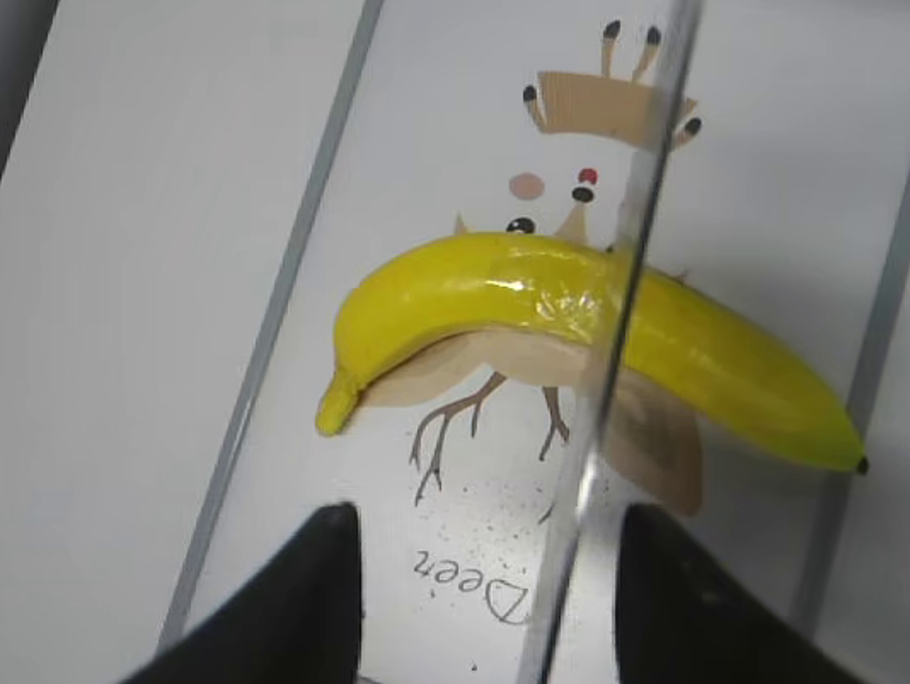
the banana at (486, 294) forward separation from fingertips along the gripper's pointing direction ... 162 mm.
